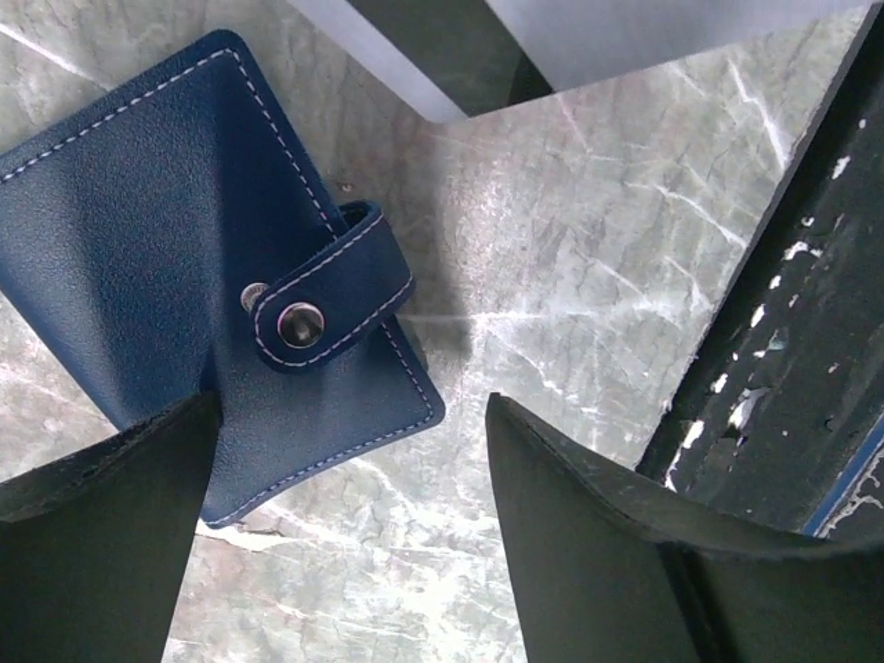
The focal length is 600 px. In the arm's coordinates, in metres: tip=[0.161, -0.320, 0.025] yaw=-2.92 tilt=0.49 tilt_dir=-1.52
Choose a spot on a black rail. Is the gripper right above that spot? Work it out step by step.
Black rail: at (811, 275)
Where the gripper would land: (347, 400)
Offset right in the picture ≈ 0.129 m
Offset up in the picture ≈ 0.026 m
Picture right, in the arm's axes = (cos(yaw), sin(yaw)) = (cos(-2.92), sin(-2.92)) = (-0.976, -0.220)
Picture up, in the arm's axes = (-sin(yaw), cos(yaw)) = (0.220, -0.976)
Move = offset right × picture right + offset up × picture up = 0.129 × (-0.976, -0.220) + 0.026 × (0.220, -0.976) = (-0.120, -0.054) m
Target = tip + move = (0.161, -0.320) + (-0.120, -0.054) = (0.041, -0.374) m
Length of the move = √((-0.120)² + (-0.054)²) = 0.132 m
Lined up (within 0.02 m)? 0.132 ≥ 0.02, so no
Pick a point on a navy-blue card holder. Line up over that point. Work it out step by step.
Navy-blue card holder: at (162, 249)
Where the gripper would land: (347, 400)
Offset right in the picture ≈ -0.040 m
Offset up in the picture ≈ 0.040 m
Picture right, in the arm's axes = (cos(yaw), sin(yaw)) = (cos(-2.92), sin(-2.92)) = (-0.976, -0.220)
Picture up, in the arm's axes = (-sin(yaw), cos(yaw)) = (0.220, -0.976)
Move = offset right × picture right + offset up × picture up = -0.040 × (-0.976, -0.220) + 0.040 × (0.220, -0.976) = (0.048, -0.030) m
Target = tip + move = (0.161, -0.320) + (0.048, -0.030) = (0.209, -0.350) m
Length of the move = √(0.048² + (-0.030)²) = 0.057 m
Lined up before the move (within 0.02 m)? 0.057 ≥ 0.02, so no
